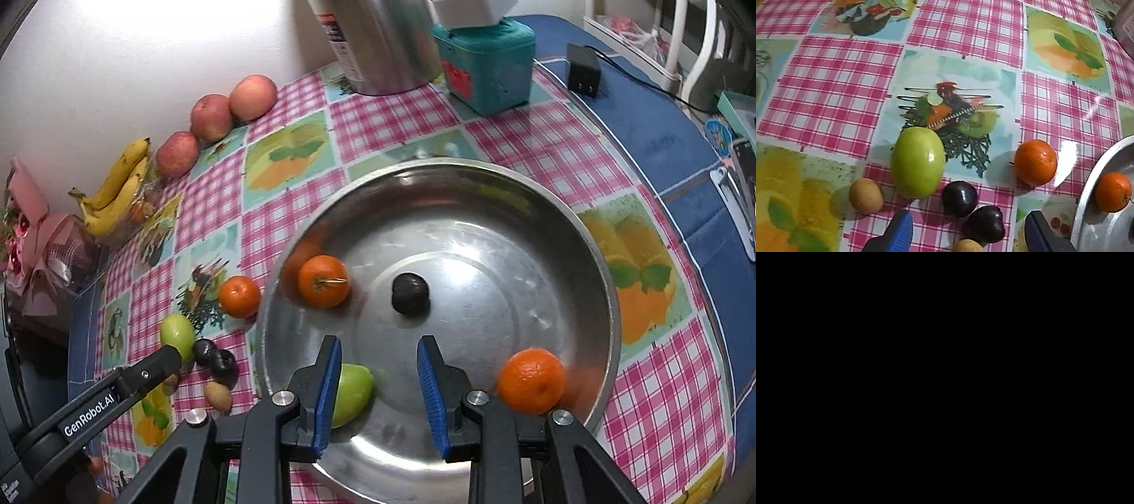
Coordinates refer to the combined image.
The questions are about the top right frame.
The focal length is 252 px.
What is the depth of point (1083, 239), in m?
0.194
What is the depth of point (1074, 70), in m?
0.259
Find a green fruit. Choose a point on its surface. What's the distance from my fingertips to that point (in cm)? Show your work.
Where the fingertips would meet: pixel (966, 213), depth ≈ 13.1 cm
Green fruit: pixel (917, 163), depth ≈ 16.1 cm
Forward = object depth − fingertip depth = 16.1 − 13.1 = 3.0 cm
Right of the fingertips ≈ -3.2 cm
Down from the fingertips ≈ -2.6 cm
Total distance = √(forward² + right² + down²) = √(3.0² + (-3.2)² + (-2.6)²) = 5.1 cm
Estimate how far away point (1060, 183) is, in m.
0.210
